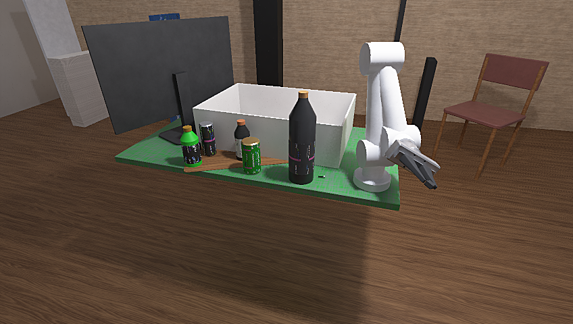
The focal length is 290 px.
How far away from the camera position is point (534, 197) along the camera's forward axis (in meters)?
2.101

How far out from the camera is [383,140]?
2.959 feet

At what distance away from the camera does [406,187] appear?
2212 millimetres

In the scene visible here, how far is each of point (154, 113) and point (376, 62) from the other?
2.910 ft

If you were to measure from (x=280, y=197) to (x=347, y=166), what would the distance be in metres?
1.049

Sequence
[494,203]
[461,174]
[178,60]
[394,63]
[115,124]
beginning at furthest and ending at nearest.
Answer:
1. [461,174]
2. [494,203]
3. [178,60]
4. [115,124]
5. [394,63]

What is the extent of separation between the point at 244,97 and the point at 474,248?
1535 mm

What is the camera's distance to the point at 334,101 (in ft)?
4.549

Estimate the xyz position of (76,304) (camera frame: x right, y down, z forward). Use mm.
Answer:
(-983, 667, 1381)

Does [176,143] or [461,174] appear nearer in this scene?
[176,143]

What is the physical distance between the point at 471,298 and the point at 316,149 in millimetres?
1088

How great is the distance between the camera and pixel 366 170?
3.191ft

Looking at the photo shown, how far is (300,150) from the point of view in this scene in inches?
37.17

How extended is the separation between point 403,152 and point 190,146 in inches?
28.19

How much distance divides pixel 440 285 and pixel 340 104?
103.0cm

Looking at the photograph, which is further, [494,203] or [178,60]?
[494,203]

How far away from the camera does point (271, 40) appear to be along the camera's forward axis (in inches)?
108.66

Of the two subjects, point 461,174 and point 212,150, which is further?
point 461,174

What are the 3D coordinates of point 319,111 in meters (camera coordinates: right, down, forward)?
(0.162, -0.248, 1.432)

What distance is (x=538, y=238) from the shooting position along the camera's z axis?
5.736 ft

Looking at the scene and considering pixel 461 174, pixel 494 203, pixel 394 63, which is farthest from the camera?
pixel 461 174

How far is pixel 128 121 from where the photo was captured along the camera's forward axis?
113.9 cm

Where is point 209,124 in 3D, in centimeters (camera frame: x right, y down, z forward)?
(-29.5, -14.3, 112.3)
